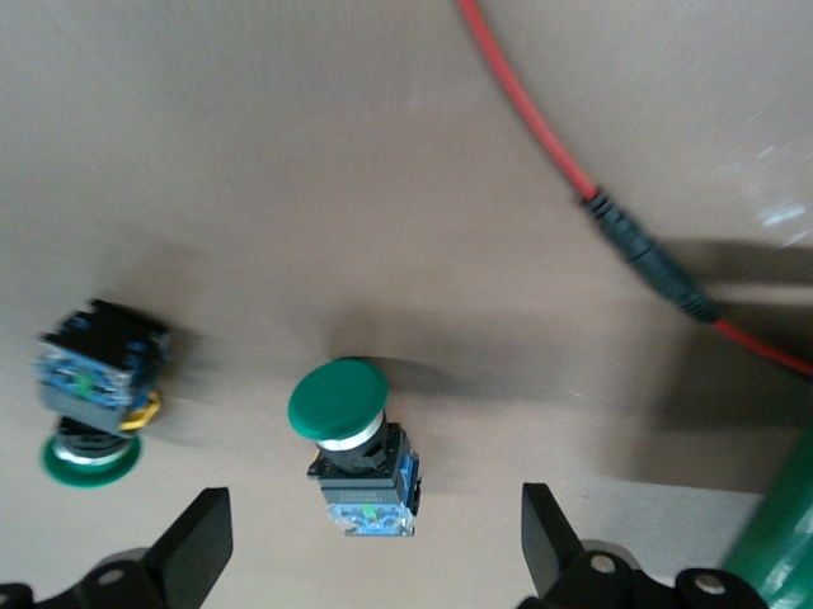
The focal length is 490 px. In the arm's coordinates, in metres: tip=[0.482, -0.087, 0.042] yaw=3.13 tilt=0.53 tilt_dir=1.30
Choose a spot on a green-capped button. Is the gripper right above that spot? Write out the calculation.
Green-capped button: pixel (339, 399)
Going straight down, the gripper lands at: (403, 391)
Error right in the image ≈ -0.021 m
Error up in the image ≈ 0.013 m
Image right, in the arm's axes = (cos(yaw), sin(yaw)) = (cos(3.13), sin(3.13)) = (-1.000, 0.012)
Image up, in the arm's axes = (-sin(yaw), cos(yaw)) = (-0.012, -1.000)
Move = error right × image right + error up × image up = -0.021 × (-1.000, 0.012) + 0.013 × (-0.012, -1.000) = (0.021, -0.013) m
Goal = tip + move = (0.482, -0.087) + (0.021, -0.013) = (0.503, -0.100) m
Distance to move = √(0.021² + (-0.013)²) = 0.025 m
Lined up (within 0.02 m)? 0.025 ≥ 0.02, so no
